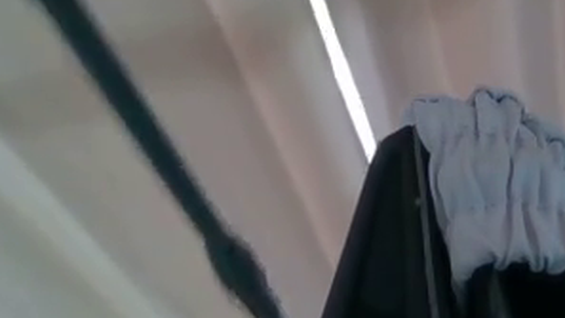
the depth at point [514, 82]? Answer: In this image, the depth of point [514, 82] is roughly 77.6 cm.
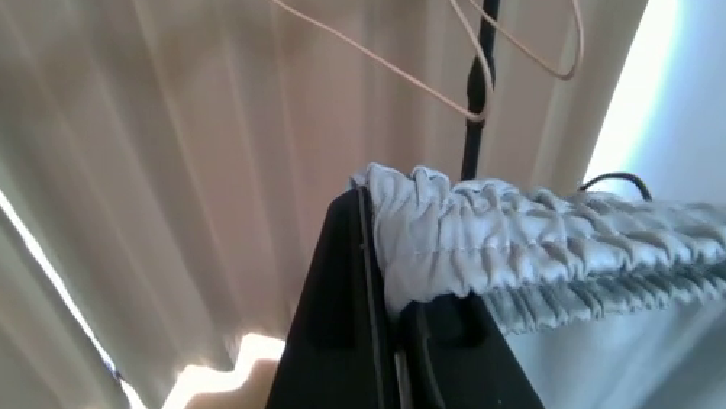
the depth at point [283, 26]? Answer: In this image, the depth of point [283, 26] is roughly 77.8 cm.
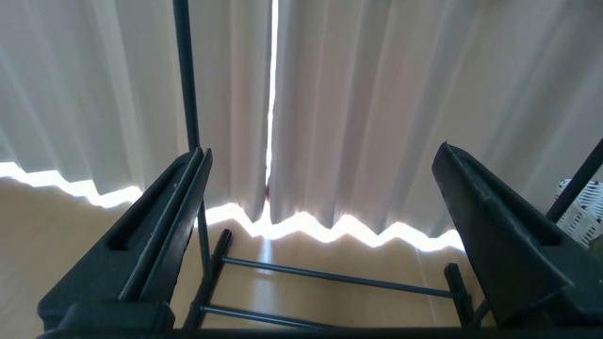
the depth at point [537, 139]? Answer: In this image, the depth of point [537, 139] is roughly 84.5 cm.
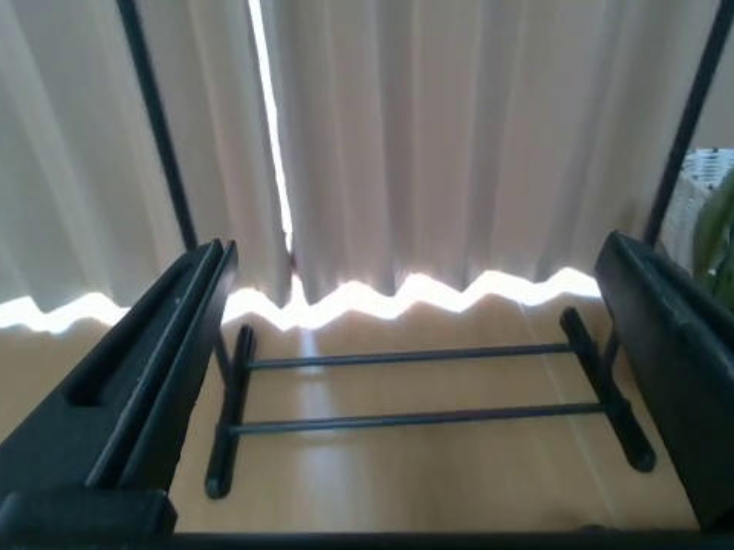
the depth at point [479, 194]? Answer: In this image, the depth of point [479, 194] is roughly 110.8 cm.
